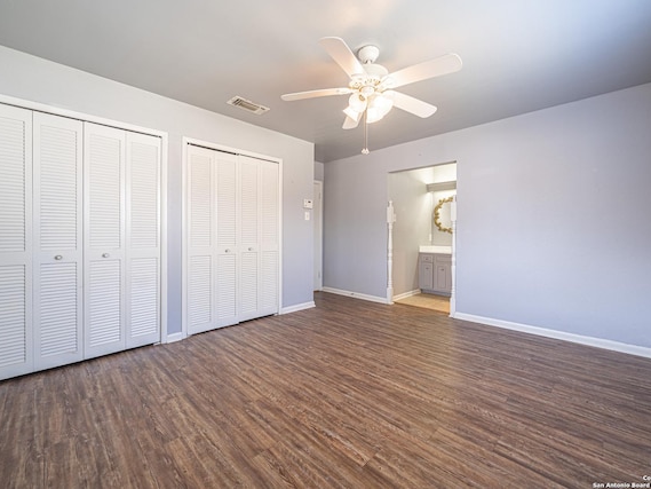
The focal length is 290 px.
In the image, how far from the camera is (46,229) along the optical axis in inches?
93.0

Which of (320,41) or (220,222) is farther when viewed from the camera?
(220,222)

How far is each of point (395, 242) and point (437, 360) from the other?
259 cm

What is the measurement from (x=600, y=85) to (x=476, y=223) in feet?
5.65

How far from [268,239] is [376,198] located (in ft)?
6.69

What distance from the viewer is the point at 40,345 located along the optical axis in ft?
7.69

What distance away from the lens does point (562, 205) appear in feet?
10.3

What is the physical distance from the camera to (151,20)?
191cm

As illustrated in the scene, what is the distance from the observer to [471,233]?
383 cm

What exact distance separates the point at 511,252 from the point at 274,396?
124 inches

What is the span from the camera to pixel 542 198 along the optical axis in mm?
3274

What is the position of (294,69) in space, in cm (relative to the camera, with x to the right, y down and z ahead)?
(-26, -146, 243)

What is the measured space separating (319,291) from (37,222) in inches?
165

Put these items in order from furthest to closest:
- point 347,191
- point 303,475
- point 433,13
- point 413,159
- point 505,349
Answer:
point 347,191 > point 413,159 > point 505,349 > point 433,13 > point 303,475

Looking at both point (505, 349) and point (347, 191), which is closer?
point (505, 349)

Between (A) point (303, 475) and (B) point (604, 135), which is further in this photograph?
(B) point (604, 135)

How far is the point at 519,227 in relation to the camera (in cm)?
344

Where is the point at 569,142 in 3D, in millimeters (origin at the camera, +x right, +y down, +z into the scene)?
(2596, -1084, 3102)

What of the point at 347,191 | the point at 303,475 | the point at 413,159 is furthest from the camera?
the point at 347,191

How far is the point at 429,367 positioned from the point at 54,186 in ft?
11.4

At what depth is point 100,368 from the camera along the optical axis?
2444mm

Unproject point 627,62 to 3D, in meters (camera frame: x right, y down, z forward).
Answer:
(2.43, -1.46, 2.34)

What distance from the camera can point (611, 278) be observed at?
9.49 feet
